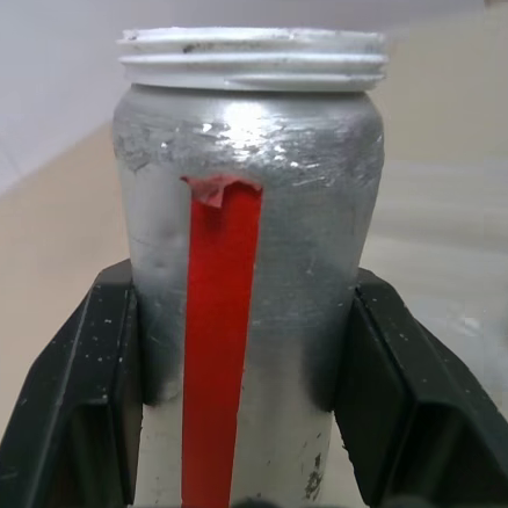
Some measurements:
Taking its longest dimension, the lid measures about 3.7 centimetres.
